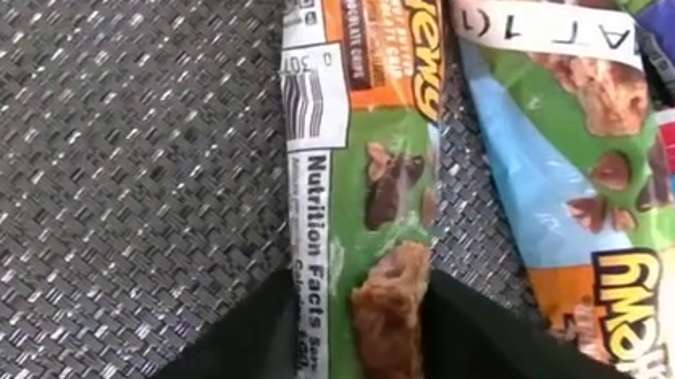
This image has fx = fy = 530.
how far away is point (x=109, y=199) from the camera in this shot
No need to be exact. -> About 0.10 metres
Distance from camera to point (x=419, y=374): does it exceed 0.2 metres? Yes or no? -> No
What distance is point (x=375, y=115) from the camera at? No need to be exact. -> About 0.09 metres
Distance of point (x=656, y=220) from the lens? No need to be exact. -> About 0.10 metres
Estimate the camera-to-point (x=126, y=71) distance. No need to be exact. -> About 0.10 metres
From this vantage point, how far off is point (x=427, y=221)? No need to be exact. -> About 0.09 metres
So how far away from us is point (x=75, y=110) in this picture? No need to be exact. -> About 0.10 metres
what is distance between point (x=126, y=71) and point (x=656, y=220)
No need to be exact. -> About 0.11 metres
